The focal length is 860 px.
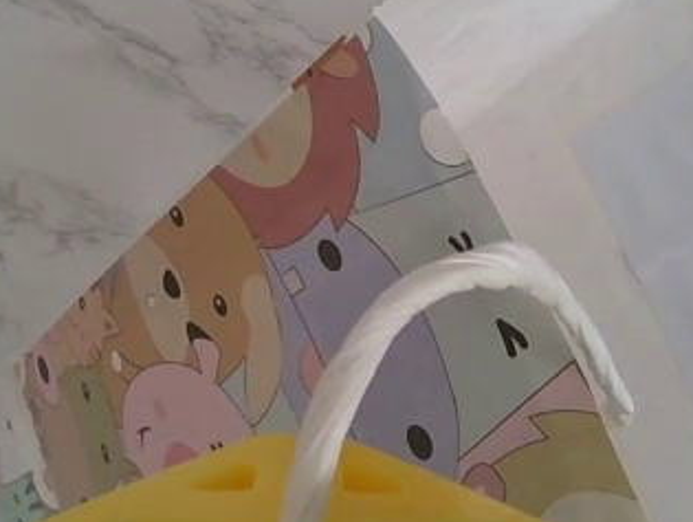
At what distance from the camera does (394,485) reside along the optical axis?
0.262 feet

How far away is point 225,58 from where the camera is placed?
1.560 ft

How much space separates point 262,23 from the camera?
50.1cm

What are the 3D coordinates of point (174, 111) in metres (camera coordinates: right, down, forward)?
(-0.091, -0.079, 0.444)

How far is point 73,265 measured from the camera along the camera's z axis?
15.12 inches

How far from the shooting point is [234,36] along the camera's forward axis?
486 millimetres

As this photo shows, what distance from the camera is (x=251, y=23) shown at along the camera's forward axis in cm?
49.6

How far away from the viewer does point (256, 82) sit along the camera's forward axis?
1.572 ft

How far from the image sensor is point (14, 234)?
37.6cm

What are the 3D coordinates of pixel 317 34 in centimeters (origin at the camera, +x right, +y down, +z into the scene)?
(-1.8, -13.8, 51.8)

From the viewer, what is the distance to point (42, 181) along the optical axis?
1.288 feet

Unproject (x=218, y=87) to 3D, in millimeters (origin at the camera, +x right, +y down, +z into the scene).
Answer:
(-71, -96, 466)
